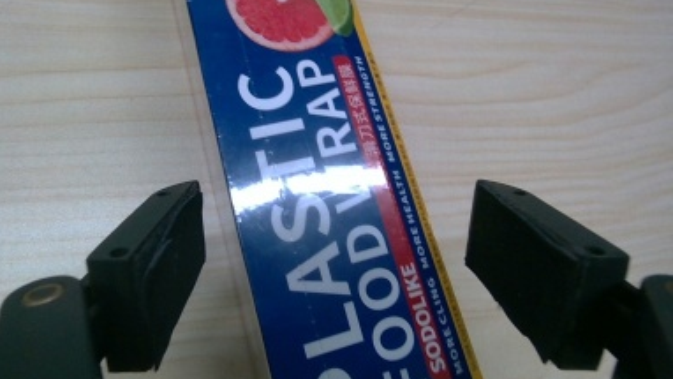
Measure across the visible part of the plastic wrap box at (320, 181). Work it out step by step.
Actual size ≈ 4.8 cm
Endpoints: (231, 203), (409, 161)
Size in pixels = √((409 - 231)² + (203 - 161)²) = 183 px
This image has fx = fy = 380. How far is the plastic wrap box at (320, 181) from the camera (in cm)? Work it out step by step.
Distance from the camera = focal length × actual size / size in pixels = 380 × 4.8 / 183 = 10.0 cm
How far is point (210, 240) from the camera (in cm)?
13.7
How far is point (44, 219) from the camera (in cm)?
12.6
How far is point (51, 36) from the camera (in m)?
0.142
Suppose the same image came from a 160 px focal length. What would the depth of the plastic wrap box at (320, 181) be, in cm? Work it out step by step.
Distance from the camera = focal length × actual size / size in pixels = 160 × 4.8 / 183 = 4.2 cm
